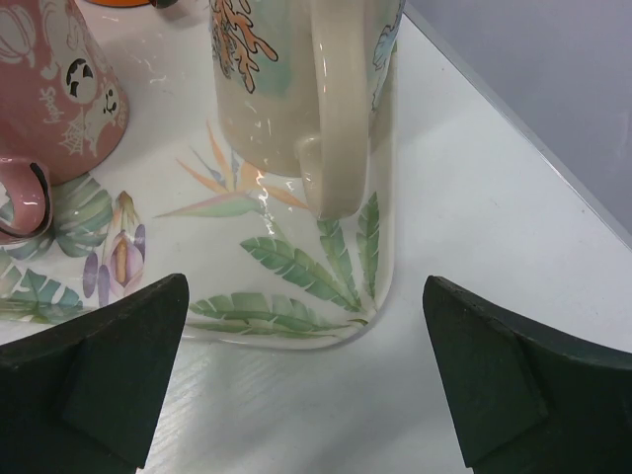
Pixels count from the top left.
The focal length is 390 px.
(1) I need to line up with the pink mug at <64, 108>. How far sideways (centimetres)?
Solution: 10.9 cm left, roughly.
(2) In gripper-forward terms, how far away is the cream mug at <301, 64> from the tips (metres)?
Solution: Close to 0.061 m.
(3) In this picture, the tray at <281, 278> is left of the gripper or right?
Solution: I'm going with left.
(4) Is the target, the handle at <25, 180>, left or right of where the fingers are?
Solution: Left, I think.
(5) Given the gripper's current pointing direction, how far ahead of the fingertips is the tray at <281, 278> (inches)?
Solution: About 1.0 in along the axis.
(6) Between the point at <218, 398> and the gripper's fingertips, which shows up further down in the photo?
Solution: The point at <218, 398> is further down in the photo.
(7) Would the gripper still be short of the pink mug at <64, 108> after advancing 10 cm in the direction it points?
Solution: no
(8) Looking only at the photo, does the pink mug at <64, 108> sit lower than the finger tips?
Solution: No.
